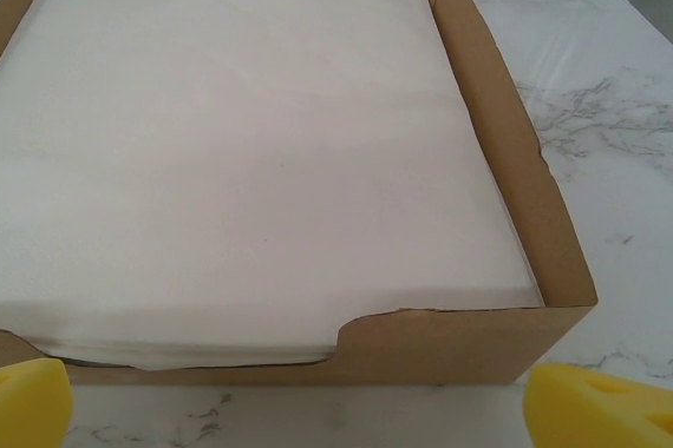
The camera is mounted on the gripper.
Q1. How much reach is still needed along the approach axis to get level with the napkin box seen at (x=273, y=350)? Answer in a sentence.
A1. In the gripper's forward direction, the gap from the tips to the napkin box seen at (x=273, y=350) measures 0.032 metres.

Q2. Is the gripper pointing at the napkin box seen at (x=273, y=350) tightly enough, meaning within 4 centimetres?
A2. yep

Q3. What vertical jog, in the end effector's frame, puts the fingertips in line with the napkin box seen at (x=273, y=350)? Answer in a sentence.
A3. In the gripper's own frame, the vertical correction needed to align with the napkin box seen at (x=273, y=350) is 0.022 metres down.

